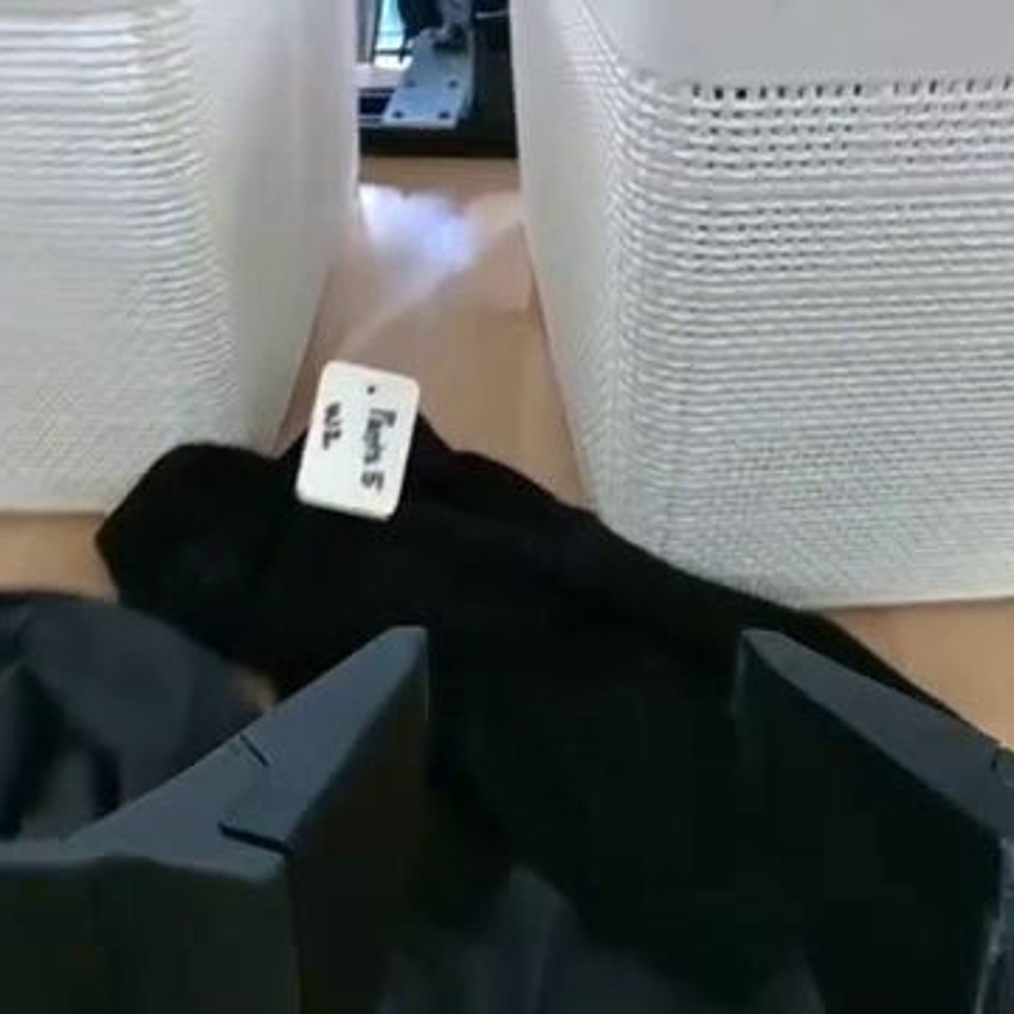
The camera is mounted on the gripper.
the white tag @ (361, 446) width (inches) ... 1.4
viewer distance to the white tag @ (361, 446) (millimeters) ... 319
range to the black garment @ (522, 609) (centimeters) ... 29.9
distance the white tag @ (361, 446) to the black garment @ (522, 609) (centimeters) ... 8.0
